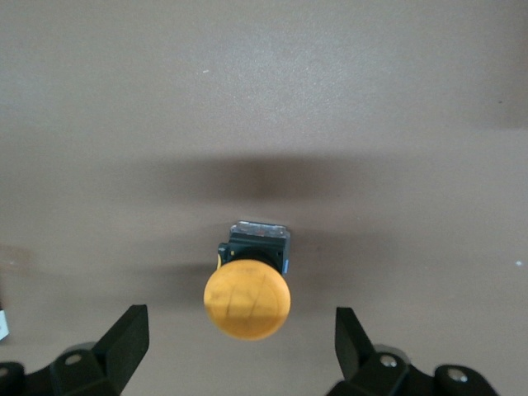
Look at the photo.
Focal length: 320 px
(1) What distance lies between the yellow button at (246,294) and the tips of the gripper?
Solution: about 1.1 in
